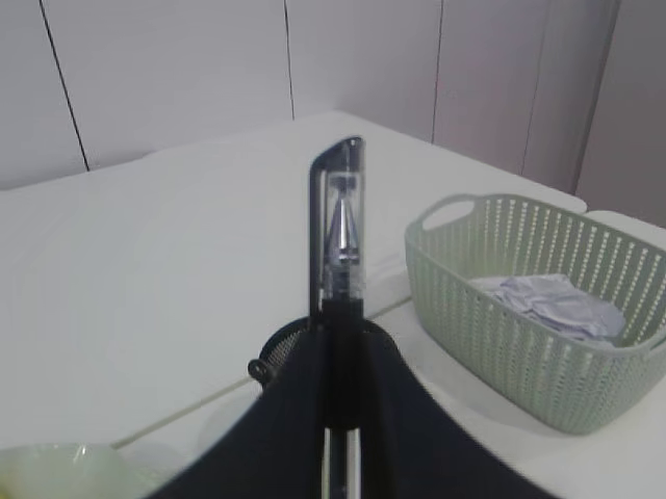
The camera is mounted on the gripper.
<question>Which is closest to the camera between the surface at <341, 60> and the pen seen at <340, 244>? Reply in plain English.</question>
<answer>In this photo, of the surface at <341, 60> and the pen seen at <340, 244>, the one closer to the camera is the pen seen at <340, 244>.</answer>
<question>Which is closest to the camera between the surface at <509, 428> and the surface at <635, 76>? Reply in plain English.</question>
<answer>In this photo, of the surface at <509, 428> and the surface at <635, 76>, the one closer to the camera is the surface at <509, 428>.</answer>
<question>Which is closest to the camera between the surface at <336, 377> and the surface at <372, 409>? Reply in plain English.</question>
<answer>In this photo, of the surface at <336, 377> and the surface at <372, 409>, the one closer to the camera is the surface at <372, 409>.</answer>
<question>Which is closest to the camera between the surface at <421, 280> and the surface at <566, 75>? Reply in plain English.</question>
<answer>In this photo, of the surface at <421, 280> and the surface at <566, 75>, the one closer to the camera is the surface at <421, 280>.</answer>
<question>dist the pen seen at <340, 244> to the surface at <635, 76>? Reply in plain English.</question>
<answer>The distance separating the pen seen at <340, 244> and the surface at <635, 76> is roughly 1.721 m.</answer>
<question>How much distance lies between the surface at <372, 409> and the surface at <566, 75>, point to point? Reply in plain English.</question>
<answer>distance from the surface at <372, 409> to the surface at <566, 75> is roughly 1.642 m</answer>
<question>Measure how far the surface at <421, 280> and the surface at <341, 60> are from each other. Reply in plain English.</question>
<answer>The estimated distance from the surface at <341, 60> to the surface at <421, 280> is 0.741 m.</answer>
